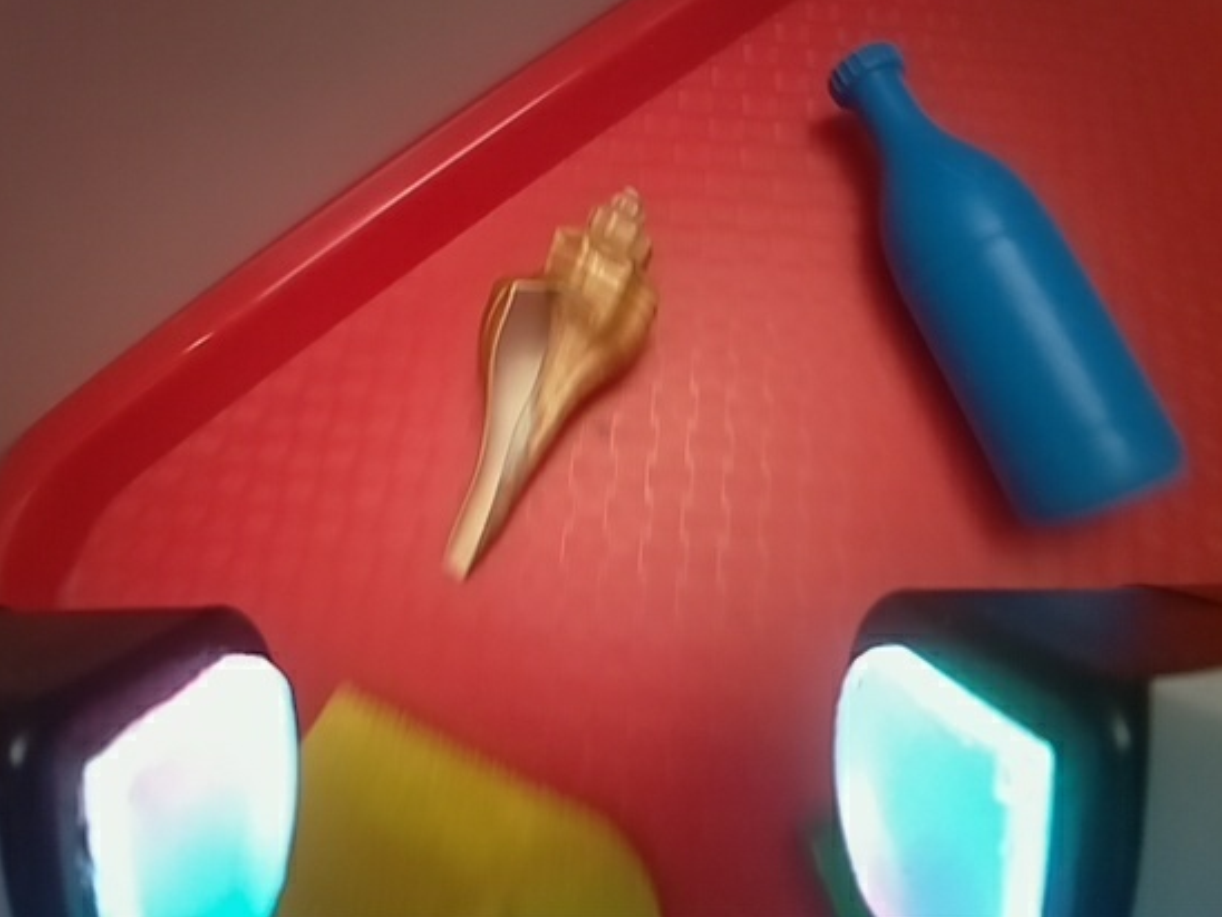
(1) checking depth order, the tray @ (806,543) or the bottle @ (1017,317) nearer the camera?
Solution: The bottle is in front.
(2) How broad is the bottle @ (1017,317)?
Solution: Something like 3.3 cm.
(3) How distant is the shell @ (563,351) from the bottle @ (1017,317)?
Solution: ~8.9 cm
(4) How long is it, the bottle @ (1017,317)?
Solution: About 10.8 cm, I think.
